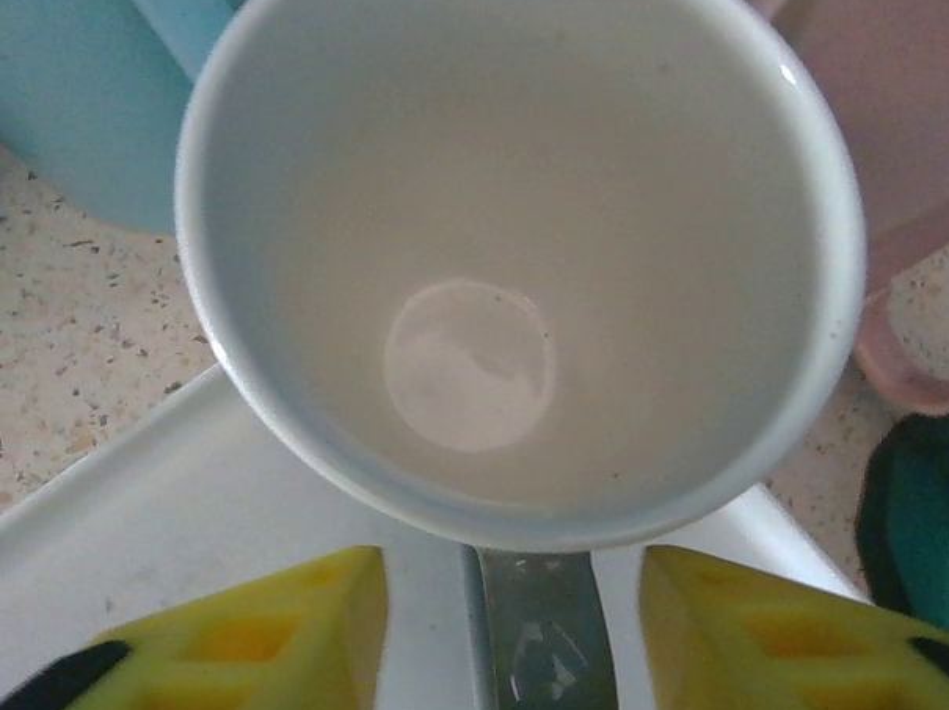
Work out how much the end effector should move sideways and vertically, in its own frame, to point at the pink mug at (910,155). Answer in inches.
To center the pink mug at (910,155) on the tool axis, the gripper moves 2.8 in right and 2.2 in up.

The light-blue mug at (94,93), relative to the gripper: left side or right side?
To bring the tool in line with the light-blue mug at (94,93), nudge it left.

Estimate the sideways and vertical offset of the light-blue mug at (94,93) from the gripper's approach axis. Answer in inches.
In the tool frame, pointing the fingers straight at the light-blue mug at (94,93) calls for a shift of 3.2 in left and 2.5 in up.

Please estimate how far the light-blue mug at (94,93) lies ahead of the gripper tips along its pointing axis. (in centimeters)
To be level with the light-blue mug at (94,93), the gripper must still advance 5.9 cm.

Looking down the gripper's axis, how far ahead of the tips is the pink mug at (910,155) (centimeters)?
The approach depth from the fingertips to the pink mug at (910,155) is about 4.6 cm.

